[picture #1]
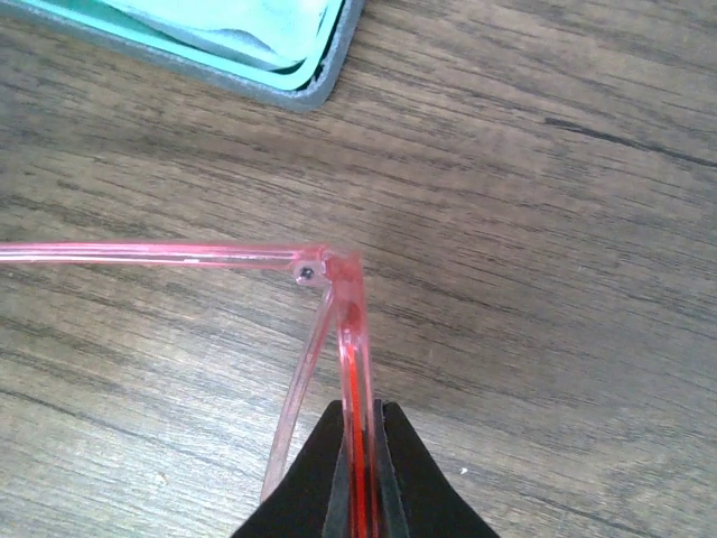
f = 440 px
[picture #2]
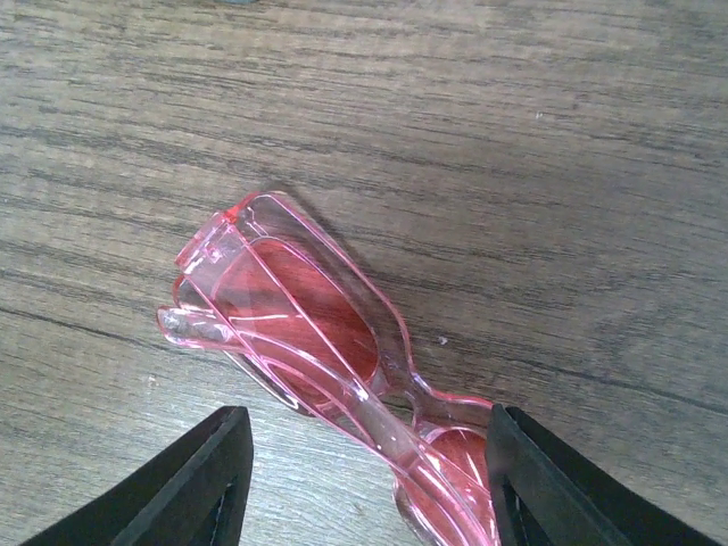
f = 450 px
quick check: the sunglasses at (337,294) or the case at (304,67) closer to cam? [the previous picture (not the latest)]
case
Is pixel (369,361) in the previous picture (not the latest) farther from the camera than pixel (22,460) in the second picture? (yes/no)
No.
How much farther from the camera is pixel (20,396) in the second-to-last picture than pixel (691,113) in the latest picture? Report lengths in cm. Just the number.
2.0
